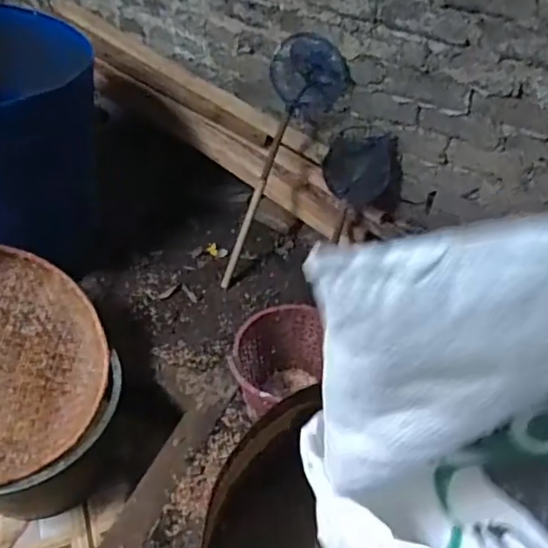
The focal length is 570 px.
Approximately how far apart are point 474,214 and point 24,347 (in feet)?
4.335

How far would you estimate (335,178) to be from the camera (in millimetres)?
1833

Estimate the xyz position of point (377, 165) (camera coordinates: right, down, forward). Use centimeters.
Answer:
(31.9, -33.6, 175.8)

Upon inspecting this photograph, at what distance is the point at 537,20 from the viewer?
1317 millimetres

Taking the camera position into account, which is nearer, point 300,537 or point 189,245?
point 300,537

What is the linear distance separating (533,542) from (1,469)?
113.6 cm

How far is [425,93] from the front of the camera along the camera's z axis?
157.1 centimetres

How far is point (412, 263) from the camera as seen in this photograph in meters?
0.348

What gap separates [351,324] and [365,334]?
0.040ft

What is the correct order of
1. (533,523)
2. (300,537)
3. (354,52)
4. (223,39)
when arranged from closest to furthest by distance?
1. (533,523)
2. (300,537)
3. (354,52)
4. (223,39)

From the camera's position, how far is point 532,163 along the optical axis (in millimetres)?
1554

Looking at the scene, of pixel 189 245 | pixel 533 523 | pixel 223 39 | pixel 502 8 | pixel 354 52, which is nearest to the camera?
pixel 533 523

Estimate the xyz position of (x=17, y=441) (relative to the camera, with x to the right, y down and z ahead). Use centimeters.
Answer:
(-60.0, 39.2, 133.4)

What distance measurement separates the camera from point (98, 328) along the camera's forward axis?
1.477 m

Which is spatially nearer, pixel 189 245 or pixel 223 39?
pixel 223 39

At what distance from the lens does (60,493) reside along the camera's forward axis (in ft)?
4.887

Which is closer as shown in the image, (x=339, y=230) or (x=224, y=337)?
(x=224, y=337)

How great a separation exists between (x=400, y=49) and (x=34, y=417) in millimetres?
1327

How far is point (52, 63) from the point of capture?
1.788 metres

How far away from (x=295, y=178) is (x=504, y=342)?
5.248 ft

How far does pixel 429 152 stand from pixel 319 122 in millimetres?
348

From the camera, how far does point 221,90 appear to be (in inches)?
73.75

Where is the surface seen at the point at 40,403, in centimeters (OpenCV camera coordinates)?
(-57.7, 32.1, 141.1)
